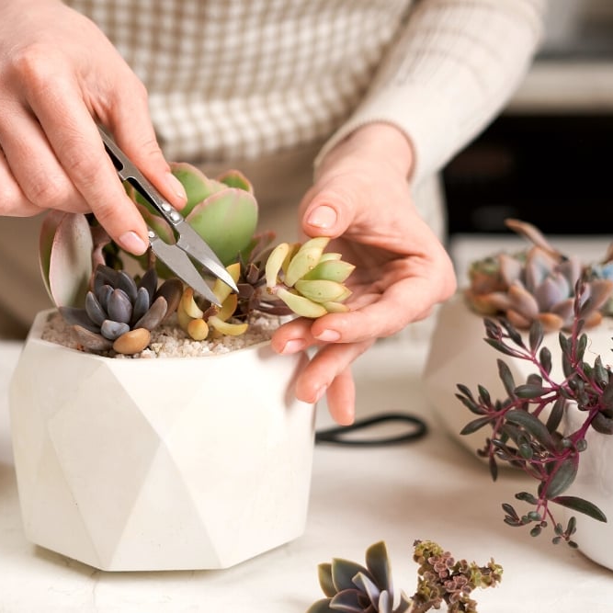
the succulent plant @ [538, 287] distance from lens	936 mm
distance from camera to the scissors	851 mm
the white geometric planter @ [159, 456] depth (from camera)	819 mm
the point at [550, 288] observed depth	929 mm
